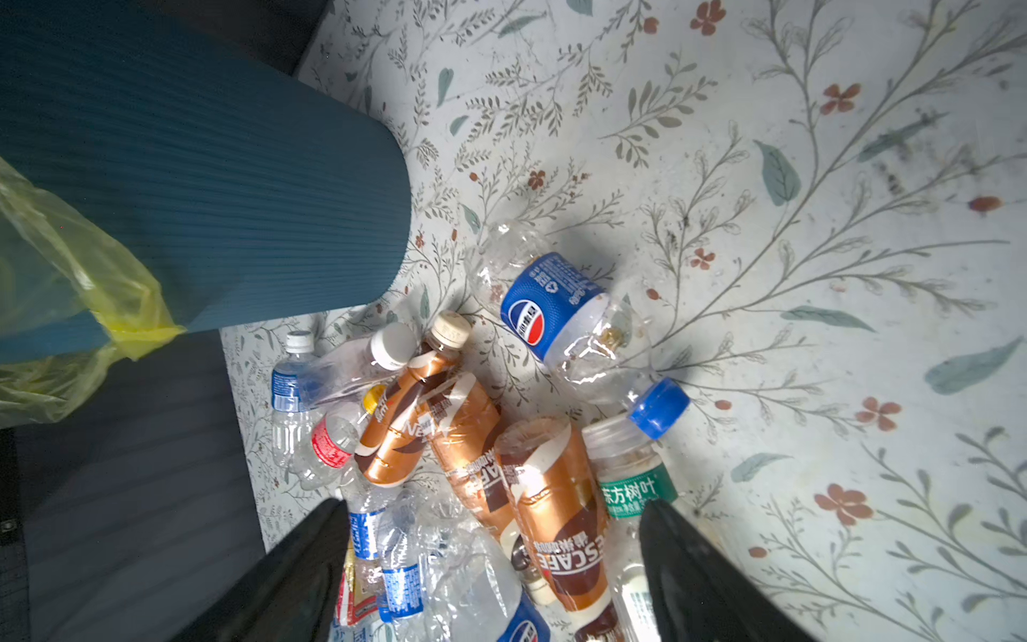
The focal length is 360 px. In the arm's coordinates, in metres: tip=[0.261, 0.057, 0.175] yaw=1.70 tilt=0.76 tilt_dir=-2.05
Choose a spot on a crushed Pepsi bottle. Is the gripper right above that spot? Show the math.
Crushed Pepsi bottle: pixel (556, 312)
Spot straight below the gripper: (635, 401)
Error right in the picture ≈ -0.042 m
Error up in the picture ≈ 0.044 m
Picture right, in the arm's axes = (cos(yaw), sin(yaw)) = (cos(1.70), sin(1.70)) = (-0.129, 0.992)
Picture up, in the arm's axes = (-sin(yaw), cos(yaw)) = (-0.992, -0.129)
Move = error right · picture right + error up · picture up = -0.042 · (-0.129, 0.992) + 0.044 · (-0.992, -0.129) = (-0.038, -0.047) m
New position = tip + move = (0.261, 0.057) + (-0.038, -0.047) = (0.223, 0.010) m
Length of the move = √((-0.038)² + (-0.047)²) = 0.060 m
Lined up (within 0.02 m)? 0.060 ≥ 0.02, so no
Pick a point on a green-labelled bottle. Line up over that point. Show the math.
Green-labelled bottle: pixel (633, 489)
Spot straight below the gripper: (635, 401)
Error right in the picture ≈ -0.001 m
Error up in the picture ≈ -0.049 m
Picture right, in the arm's axes = (cos(yaw), sin(yaw)) = (cos(1.70), sin(1.70)) = (-0.129, 0.992)
Picture up, in the arm's axes = (-sin(yaw), cos(yaw)) = (-0.992, -0.129)
Move = error right · picture right + error up · picture up = -0.001 · (-0.129, 0.992) + (-0.049) · (-0.992, -0.129) = (0.049, 0.005) m
New position = tip + move = (0.261, 0.057) + (0.049, 0.005) = (0.310, 0.062) m
Length of the move = √(0.049² + 0.005²) = 0.049 m
Already lined up (within 0.02 m)? 0.049 ≥ 0.02, so no
